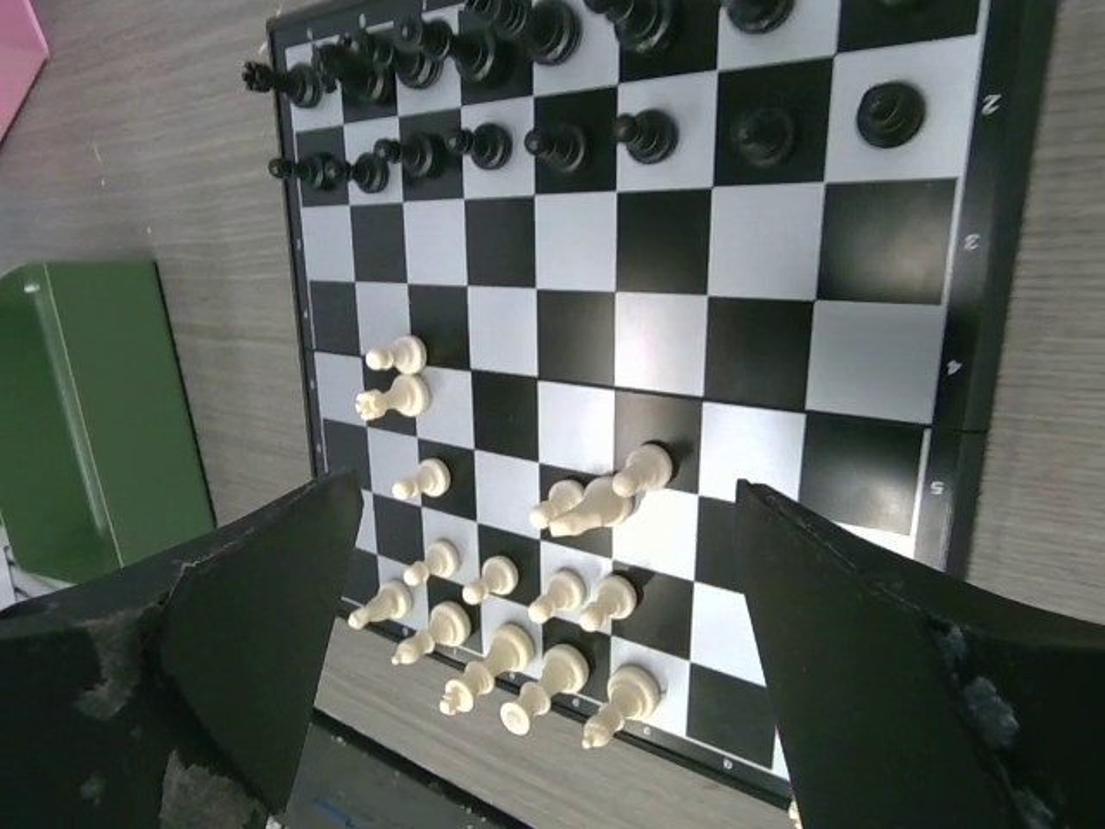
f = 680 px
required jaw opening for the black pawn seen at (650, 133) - 0.019 meters
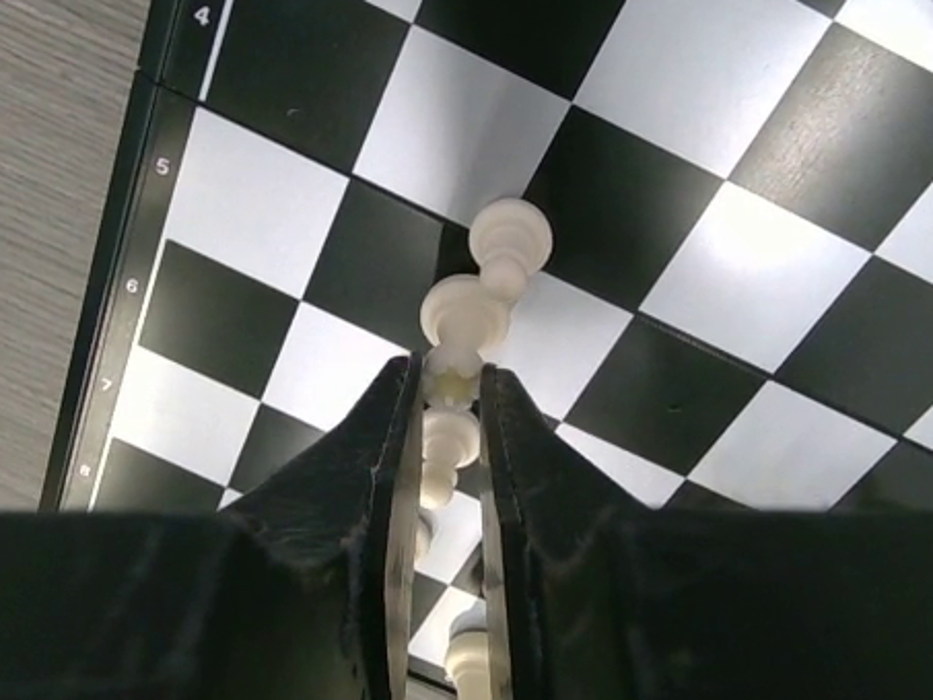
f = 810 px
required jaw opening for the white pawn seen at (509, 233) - 0.016 meters
